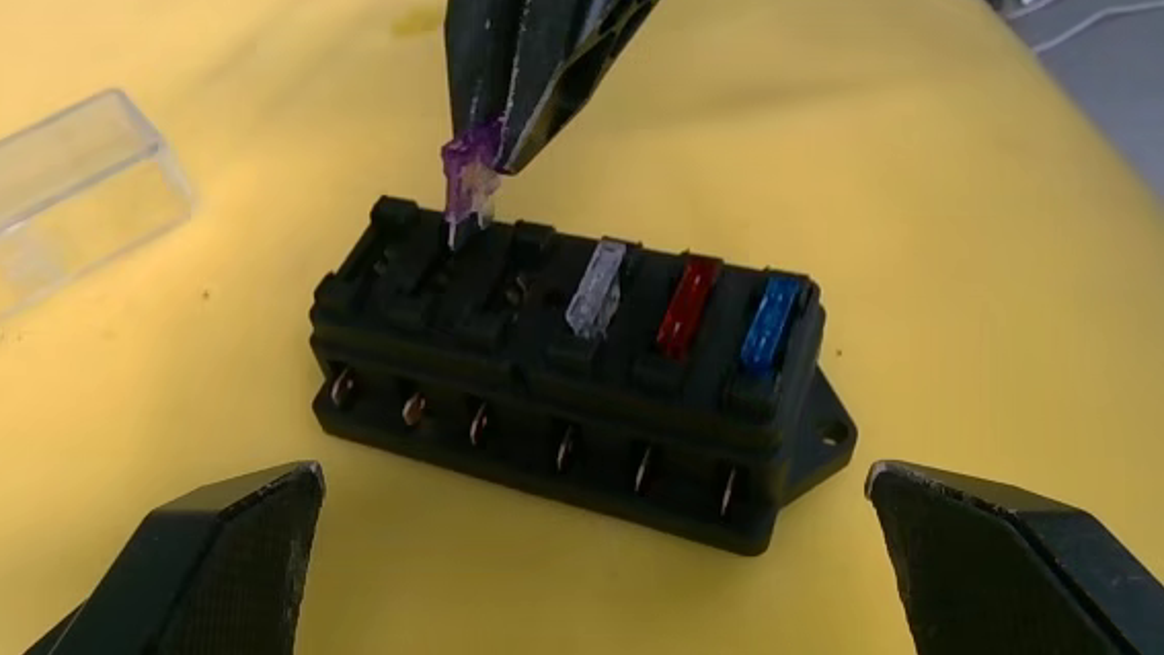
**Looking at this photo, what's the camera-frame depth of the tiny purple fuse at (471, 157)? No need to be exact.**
13 cm

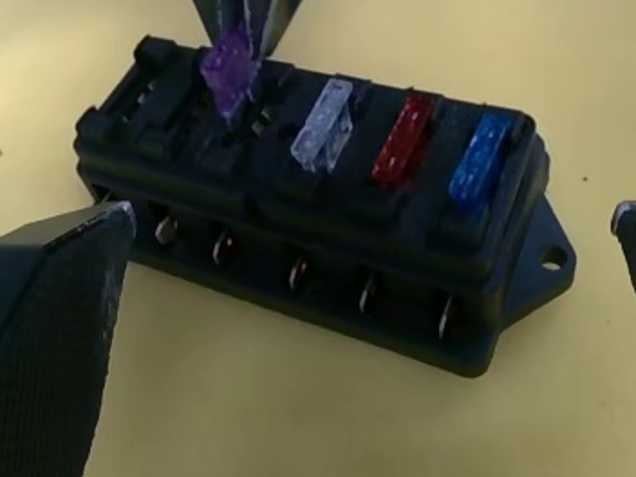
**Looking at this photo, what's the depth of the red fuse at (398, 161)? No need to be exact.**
13 cm

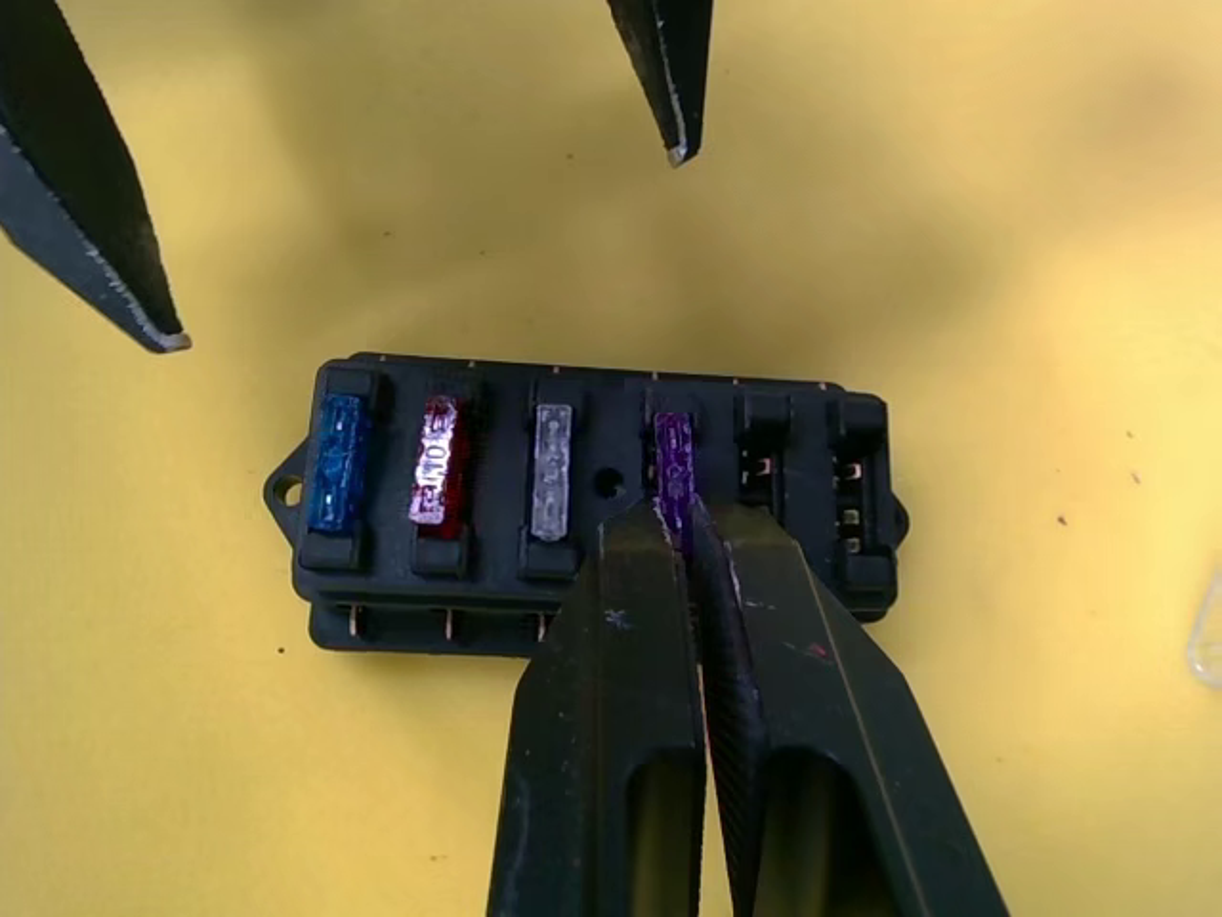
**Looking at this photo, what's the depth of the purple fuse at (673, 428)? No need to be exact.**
11 cm

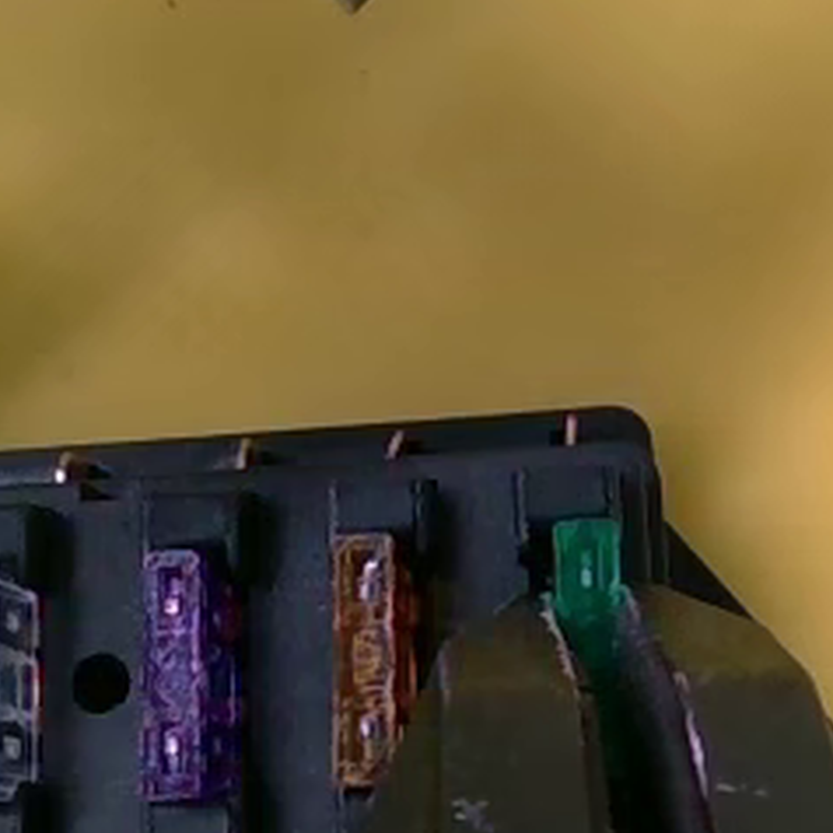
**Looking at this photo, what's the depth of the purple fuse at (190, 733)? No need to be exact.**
11 cm

